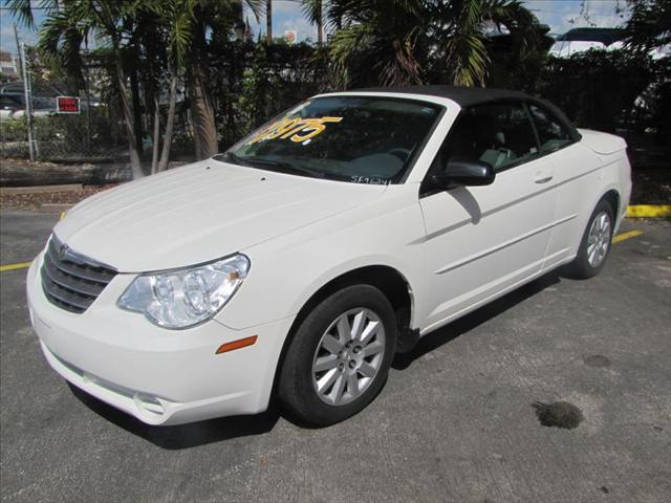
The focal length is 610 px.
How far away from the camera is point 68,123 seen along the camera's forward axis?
10539mm

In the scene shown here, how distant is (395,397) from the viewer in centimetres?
333

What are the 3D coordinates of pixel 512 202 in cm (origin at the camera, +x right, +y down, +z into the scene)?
(109, -30, 374)

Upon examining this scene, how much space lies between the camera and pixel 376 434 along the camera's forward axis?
9.82ft

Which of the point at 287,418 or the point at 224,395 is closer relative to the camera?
the point at 224,395

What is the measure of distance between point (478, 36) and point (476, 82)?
542 mm

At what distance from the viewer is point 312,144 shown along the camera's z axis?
147 inches

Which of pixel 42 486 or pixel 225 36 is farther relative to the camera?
pixel 225 36

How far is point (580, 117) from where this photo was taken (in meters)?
10.7

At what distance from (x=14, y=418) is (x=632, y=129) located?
438 inches

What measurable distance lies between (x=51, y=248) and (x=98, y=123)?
317 inches

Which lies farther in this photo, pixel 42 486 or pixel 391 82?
pixel 391 82

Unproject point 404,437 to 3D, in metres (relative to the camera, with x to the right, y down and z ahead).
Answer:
(0.33, 0.91, 2.96)

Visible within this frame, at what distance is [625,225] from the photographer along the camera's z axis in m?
7.10

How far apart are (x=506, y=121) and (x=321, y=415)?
2.38 meters

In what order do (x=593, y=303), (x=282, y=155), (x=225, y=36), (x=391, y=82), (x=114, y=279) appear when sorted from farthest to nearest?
1. (x=225, y=36)
2. (x=391, y=82)
3. (x=593, y=303)
4. (x=282, y=155)
5. (x=114, y=279)

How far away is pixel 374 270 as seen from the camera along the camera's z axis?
304 cm

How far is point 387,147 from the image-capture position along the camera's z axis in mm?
3496

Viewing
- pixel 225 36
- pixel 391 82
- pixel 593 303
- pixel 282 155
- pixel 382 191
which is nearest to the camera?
pixel 382 191

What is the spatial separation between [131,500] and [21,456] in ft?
2.31

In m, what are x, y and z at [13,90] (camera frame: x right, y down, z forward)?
(-10.20, -5.09, 19.23)

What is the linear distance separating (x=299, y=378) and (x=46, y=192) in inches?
303

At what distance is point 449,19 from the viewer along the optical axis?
748cm
